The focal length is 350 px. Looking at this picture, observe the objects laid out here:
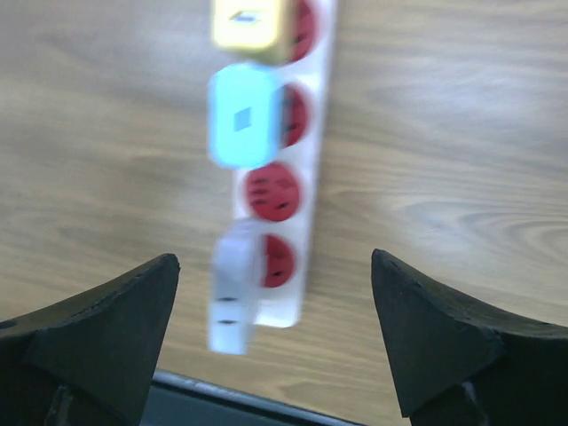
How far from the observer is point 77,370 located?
0.079 metres

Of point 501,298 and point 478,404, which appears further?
point 501,298

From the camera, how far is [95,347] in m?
0.087

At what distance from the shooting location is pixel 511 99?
0.204 meters

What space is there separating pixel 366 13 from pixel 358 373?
0.251 m

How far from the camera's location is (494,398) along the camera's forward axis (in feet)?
0.208

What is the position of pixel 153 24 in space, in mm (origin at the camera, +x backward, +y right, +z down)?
(-216, -83, -119)

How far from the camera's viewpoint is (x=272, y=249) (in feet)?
0.715

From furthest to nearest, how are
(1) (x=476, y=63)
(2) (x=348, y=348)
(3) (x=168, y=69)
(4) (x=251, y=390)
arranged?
(4) (x=251, y=390) → (2) (x=348, y=348) → (3) (x=168, y=69) → (1) (x=476, y=63)

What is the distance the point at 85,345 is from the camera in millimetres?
83

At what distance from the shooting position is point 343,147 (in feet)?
0.735

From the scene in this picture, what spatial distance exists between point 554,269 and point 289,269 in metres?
0.176

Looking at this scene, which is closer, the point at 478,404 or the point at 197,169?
the point at 478,404

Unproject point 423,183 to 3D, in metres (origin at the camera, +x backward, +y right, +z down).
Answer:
(-0.224, 0.088, -0.021)

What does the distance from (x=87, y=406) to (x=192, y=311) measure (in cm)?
19.6

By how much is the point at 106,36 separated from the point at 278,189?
0.491 ft

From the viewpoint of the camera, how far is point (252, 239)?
0.186 m

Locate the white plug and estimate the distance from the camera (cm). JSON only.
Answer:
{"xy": [232, 293], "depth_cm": 17.0}
